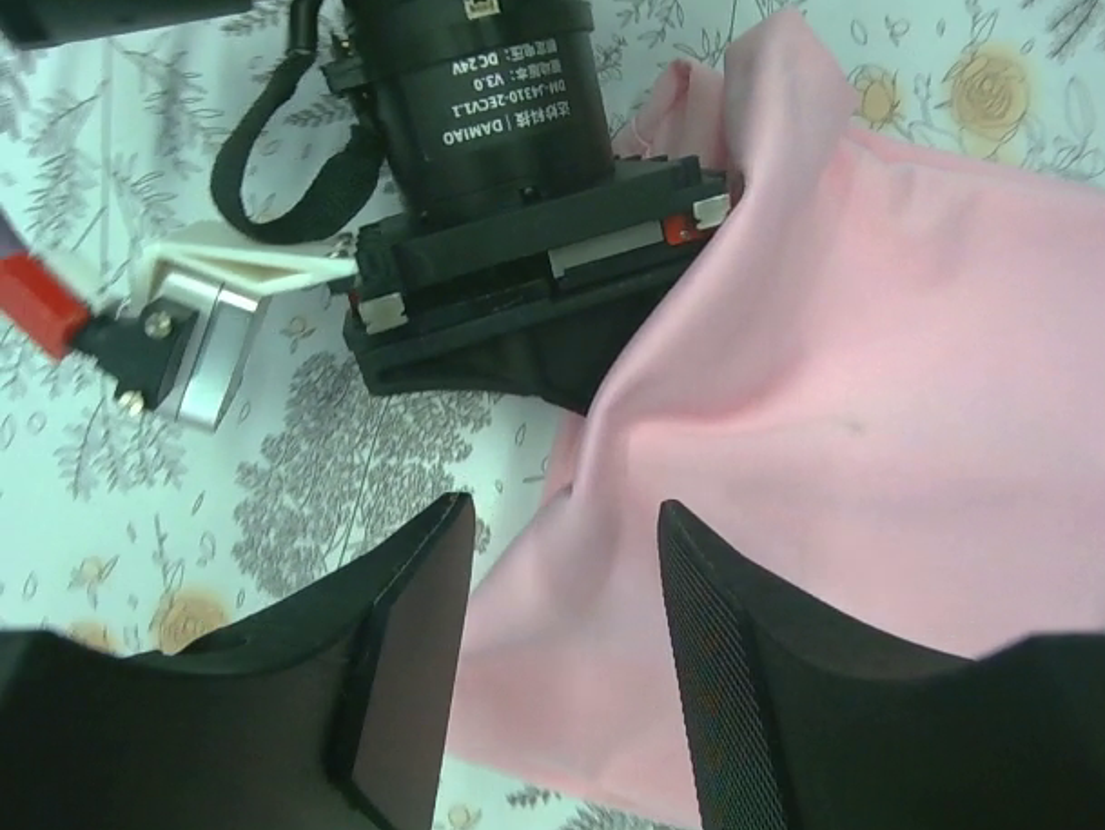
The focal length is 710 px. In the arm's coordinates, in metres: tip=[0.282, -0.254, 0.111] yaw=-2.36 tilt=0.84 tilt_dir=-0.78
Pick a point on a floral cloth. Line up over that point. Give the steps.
Floral cloth: at (151, 533)
Where the gripper would land: (562, 484)
Error right in the image ≈ -0.146 m
Error up in the image ≈ -0.024 m
Image right, in the arm's axes = (cos(yaw), sin(yaw)) = (cos(-2.36), sin(-2.36)) = (-0.710, -0.704)
Image up, in the arm's axes = (-sin(yaw), cos(yaw)) = (0.704, -0.710)
Move = error right × image right + error up × image up = -0.146 × (-0.710, -0.704) + (-0.024) × (0.704, -0.710) = (0.087, 0.120) m
Goal = tip + move = (0.282, -0.254) + (0.087, 0.120) = (0.369, -0.134) m
Length of the move = √(0.087² + 0.120²) = 0.148 m
Lined up before the move (within 0.02 m)? 0.148 ≥ 0.02, so no
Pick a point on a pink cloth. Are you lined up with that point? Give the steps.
Pink cloth: at (893, 384)
Where the gripper would land: (562, 484)
Error right in the image ≈ 0.105 m
Error up in the image ≈ 0.030 m
Image right, in the arm's axes = (cos(yaw), sin(yaw)) = (cos(-2.36), sin(-2.36)) = (-0.710, -0.704)
Image up, in the arm's axes = (-sin(yaw), cos(yaw)) = (0.704, -0.710)
Move = error right × image right + error up × image up = 0.105 × (-0.710, -0.704) + 0.030 × (0.704, -0.710) = (-0.053, -0.095) m
Goal = tip + move = (0.282, -0.254) + (-0.053, -0.095) = (0.229, -0.349) m
Length of the move = √((-0.053)² + (-0.095)²) = 0.109 m
Lined up (within 0.02 m)? 0.109 ≥ 0.02, so no
